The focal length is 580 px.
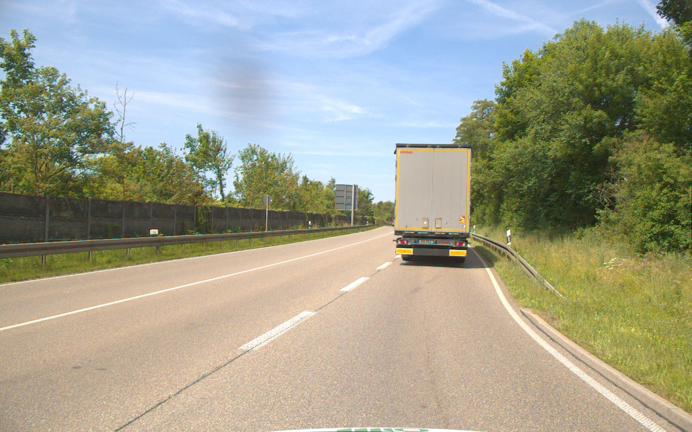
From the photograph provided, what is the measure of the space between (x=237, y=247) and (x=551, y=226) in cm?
1932

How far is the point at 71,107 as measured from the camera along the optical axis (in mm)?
22052

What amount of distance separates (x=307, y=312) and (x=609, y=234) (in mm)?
18688

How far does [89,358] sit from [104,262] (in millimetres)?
12039

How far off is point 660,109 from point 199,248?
19650 millimetres

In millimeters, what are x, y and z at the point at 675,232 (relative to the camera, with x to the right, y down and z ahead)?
(10832, 649, 19432)

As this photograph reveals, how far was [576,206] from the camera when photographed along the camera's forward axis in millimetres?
32781

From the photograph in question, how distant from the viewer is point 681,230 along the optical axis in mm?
19058

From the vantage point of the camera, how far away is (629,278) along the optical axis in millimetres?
14077

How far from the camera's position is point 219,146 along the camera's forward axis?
5034 cm

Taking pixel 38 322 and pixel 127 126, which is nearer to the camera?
pixel 38 322

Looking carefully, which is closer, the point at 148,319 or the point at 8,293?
the point at 148,319

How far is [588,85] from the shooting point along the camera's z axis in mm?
28125

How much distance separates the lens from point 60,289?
1241 cm

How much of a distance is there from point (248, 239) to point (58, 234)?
14.4 metres

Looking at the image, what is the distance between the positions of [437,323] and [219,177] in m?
39.0

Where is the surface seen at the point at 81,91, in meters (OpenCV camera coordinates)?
(-10.24, -4.36, 22.07)

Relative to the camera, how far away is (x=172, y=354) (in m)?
6.37

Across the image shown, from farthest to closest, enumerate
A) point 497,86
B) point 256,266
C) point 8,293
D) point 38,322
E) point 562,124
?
point 497,86
point 562,124
point 256,266
point 8,293
point 38,322

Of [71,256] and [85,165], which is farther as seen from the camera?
[85,165]

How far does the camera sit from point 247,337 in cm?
744

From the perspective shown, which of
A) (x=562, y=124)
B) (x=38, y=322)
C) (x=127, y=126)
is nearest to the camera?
(x=38, y=322)

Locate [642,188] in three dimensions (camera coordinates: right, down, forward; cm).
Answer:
(1008, -78, 2021)
